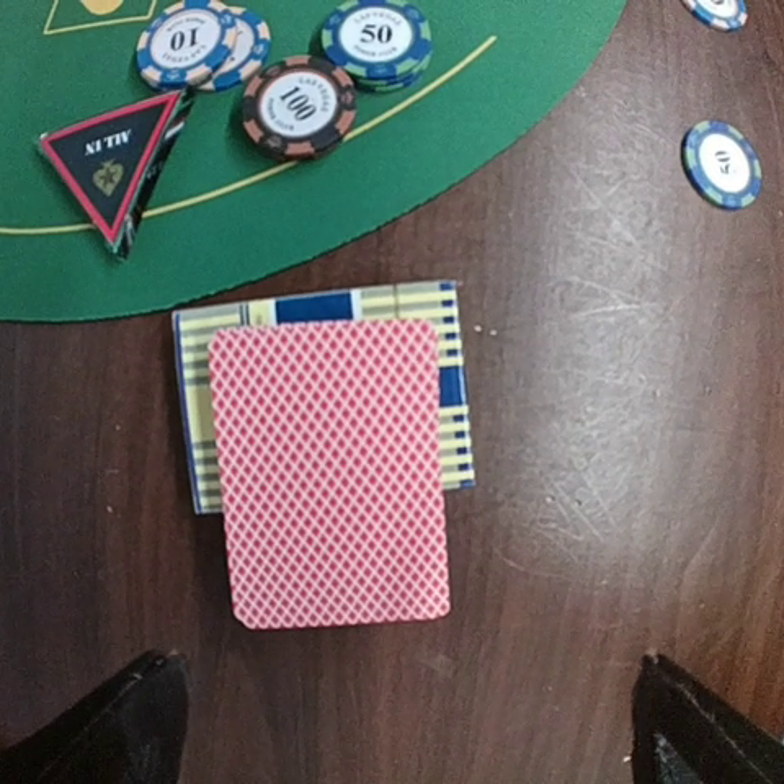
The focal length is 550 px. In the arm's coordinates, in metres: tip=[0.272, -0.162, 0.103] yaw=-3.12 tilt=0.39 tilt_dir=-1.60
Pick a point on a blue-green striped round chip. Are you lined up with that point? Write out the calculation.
Blue-green striped round chip: at (721, 159)
Spot straight below the gripper: (401, 582)
Offset right in the image ≈ 0.134 m
Offset up in the image ≈ 0.154 m
Image right, in the arm's axes = (cos(yaw), sin(yaw)) = (cos(-3.12), sin(-3.12)) = (-1.000, -0.022)
Image up, in the arm's axes = (-sin(yaw), cos(yaw)) = (0.022, -1.000)
Move = offset right × image right + offset up × image up = 0.134 × (-1.000, -0.022) + 0.154 × (0.022, -1.000) = (-0.131, -0.157) m
Goal = tip + move = (0.272, -0.162) + (-0.131, -0.157) = (0.141, -0.319) m
Length of the move = √((-0.131)² + (-0.157)²) = 0.204 m
Lined up (within 0.02 m)? 0.204 ≥ 0.02, so no
